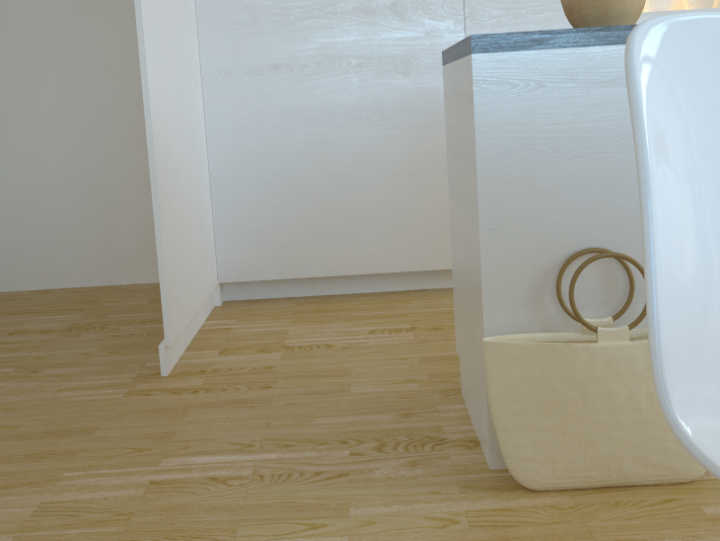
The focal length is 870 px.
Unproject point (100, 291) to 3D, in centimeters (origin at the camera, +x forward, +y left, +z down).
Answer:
(420, 125, 10)

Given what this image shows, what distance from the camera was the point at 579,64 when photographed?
71.2 inches

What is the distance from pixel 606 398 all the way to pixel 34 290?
331cm

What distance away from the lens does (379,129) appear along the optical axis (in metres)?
3.61

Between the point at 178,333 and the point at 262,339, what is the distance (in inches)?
15.0

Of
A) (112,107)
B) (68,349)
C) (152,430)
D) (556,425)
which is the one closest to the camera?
(556,425)

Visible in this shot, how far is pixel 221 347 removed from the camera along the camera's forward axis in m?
3.10

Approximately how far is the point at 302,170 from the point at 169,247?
97 cm

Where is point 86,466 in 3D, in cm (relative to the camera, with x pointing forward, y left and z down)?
(212, 66, 47)

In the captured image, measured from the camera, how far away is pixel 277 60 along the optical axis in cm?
355

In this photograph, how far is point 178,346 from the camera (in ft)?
9.77

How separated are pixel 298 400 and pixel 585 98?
46.8 inches

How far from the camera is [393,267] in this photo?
3.72 m

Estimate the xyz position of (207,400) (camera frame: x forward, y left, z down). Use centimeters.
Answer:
(255, 44, 37)

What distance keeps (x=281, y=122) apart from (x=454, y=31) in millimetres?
806

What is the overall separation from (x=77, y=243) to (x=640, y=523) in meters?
3.29

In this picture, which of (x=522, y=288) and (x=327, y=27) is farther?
(x=327, y=27)

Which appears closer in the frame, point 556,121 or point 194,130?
point 556,121

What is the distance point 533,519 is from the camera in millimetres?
1740

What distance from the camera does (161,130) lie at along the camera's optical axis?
2775 mm

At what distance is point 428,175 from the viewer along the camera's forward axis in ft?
12.0

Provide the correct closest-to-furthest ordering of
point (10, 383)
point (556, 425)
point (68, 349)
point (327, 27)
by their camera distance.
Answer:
point (556, 425) → point (10, 383) → point (68, 349) → point (327, 27)

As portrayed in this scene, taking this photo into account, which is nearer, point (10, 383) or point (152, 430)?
point (152, 430)
